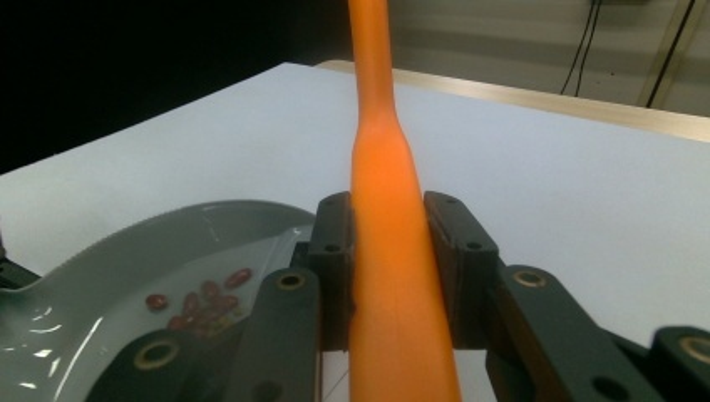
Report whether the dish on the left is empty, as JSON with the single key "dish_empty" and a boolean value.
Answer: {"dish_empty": false}
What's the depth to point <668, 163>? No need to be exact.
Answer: Roughly 272mm
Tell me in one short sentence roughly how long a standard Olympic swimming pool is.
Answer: A standard Olympic swimming pool is 50 metres long.
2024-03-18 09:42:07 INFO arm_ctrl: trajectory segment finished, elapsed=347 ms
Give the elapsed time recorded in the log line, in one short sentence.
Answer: The elapsed time recorded was 347 ms.
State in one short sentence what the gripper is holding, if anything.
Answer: The gripper is holding a long orange handle.
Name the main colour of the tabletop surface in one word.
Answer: White
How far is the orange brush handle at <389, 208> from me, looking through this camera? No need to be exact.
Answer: Roughly 100mm
